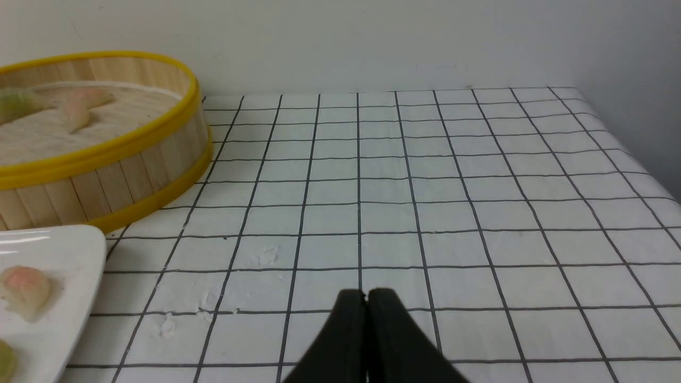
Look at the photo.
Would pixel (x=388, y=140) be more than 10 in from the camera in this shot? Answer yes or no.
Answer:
Yes
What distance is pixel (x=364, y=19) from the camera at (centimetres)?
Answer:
56.5 cm
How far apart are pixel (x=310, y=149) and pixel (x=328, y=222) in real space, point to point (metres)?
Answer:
0.129 m
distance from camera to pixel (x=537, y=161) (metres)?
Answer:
0.465 m
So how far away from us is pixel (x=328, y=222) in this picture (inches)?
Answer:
15.7 in
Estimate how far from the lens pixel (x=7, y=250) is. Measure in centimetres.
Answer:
35.5 cm
